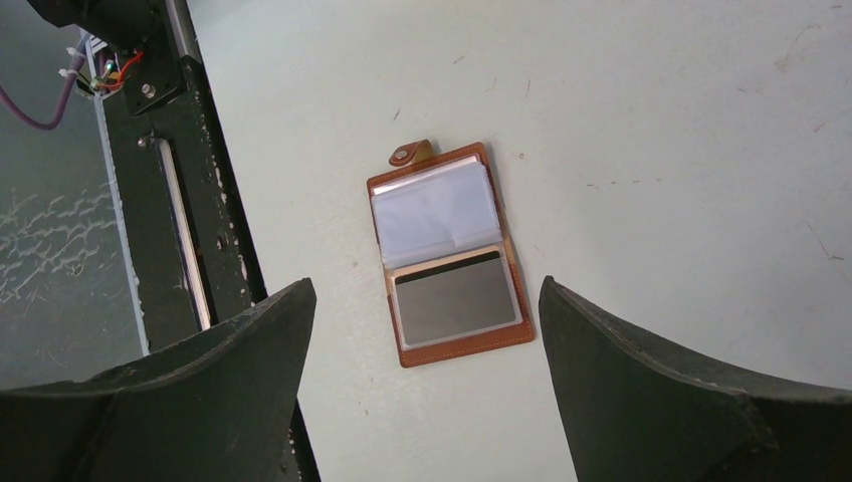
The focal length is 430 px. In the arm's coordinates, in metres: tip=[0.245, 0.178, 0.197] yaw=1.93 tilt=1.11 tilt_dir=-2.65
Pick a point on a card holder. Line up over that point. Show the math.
Card holder: at (456, 300)
Spot straight below the gripper: (491, 311)
Error right in the picture ≈ -0.026 m
Error up in the picture ≈ 0.009 m
Picture right, in the arm's axes = (cos(yaw), sin(yaw)) = (cos(1.93), sin(1.93)) = (-0.352, 0.936)
Picture up, in the arm's axes = (-sin(yaw), cos(yaw)) = (-0.936, -0.352)
Move = error right * picture right + error up * picture up = -0.026 * (-0.352, 0.936) + 0.009 * (-0.936, -0.352) = (0.001, -0.028) m
Goal = tip + move = (0.245, 0.178) + (0.001, -0.028) = (0.246, 0.150) m
Distance to move = sqrt(0.001^2 + (-0.028)^2) = 0.028 m
Lined up before moving (within 0.02 m)? 0.028 >= 0.02, so no
